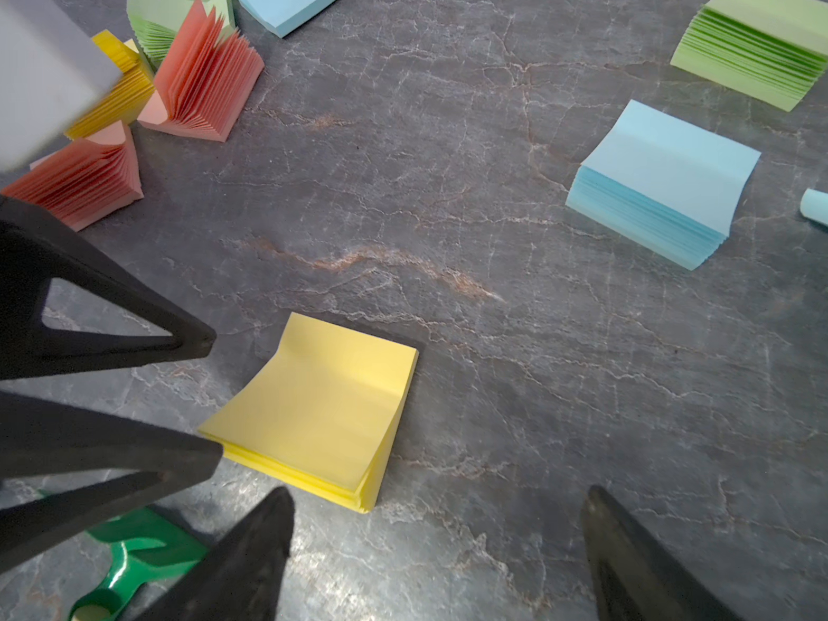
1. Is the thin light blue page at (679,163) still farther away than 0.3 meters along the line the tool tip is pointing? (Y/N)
N
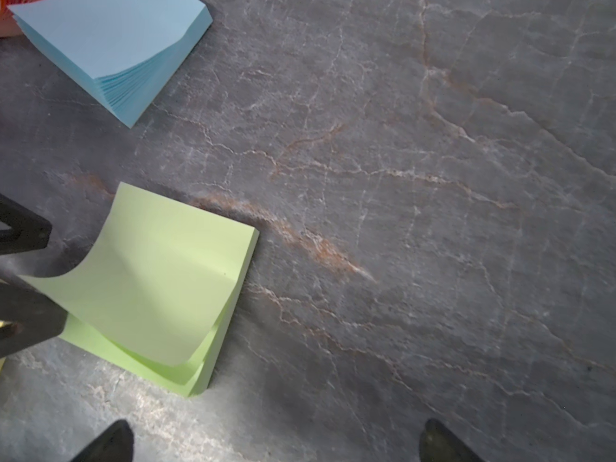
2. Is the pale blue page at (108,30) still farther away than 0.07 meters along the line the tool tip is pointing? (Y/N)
Y
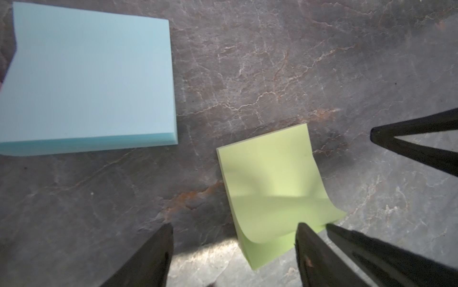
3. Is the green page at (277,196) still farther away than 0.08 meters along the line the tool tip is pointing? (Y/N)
N
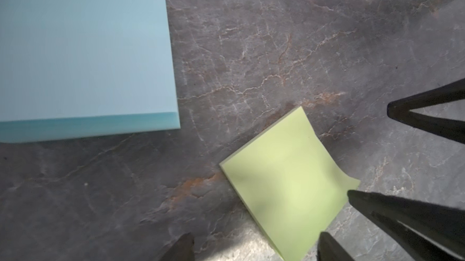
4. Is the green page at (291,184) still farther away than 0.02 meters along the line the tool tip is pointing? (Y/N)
Y
